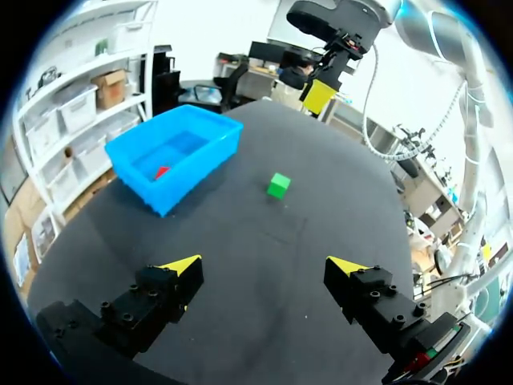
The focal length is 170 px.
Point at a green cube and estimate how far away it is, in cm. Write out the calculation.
Location: (278, 184)
Opposite edges: (272, 196), (283, 175)
Size in the image = sqrt((283 - 272)^2 + (196 - 175)^2) = 24 px
True size ≈ 4.4 cm
Depth = focal length * true size / size in the image = 170 * 4.4 / 24 = 31.2 cm
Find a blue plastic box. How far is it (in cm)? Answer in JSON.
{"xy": [196, 177], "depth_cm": 26.5}
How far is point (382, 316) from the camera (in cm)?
3.8
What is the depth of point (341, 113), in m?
2.313
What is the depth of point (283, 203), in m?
0.304
